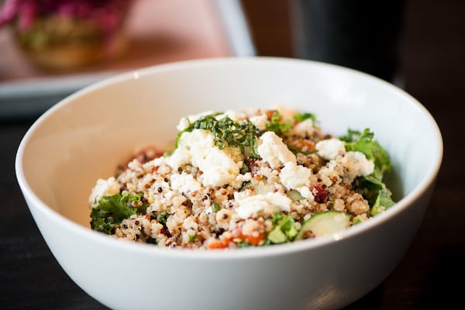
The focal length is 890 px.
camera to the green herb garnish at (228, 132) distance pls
~42.1 centimeters
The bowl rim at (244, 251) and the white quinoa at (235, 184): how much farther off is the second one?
~6.0 centimeters
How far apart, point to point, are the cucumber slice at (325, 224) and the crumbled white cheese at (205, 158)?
~7.0 centimeters
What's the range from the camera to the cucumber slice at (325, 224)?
~37.8 centimeters
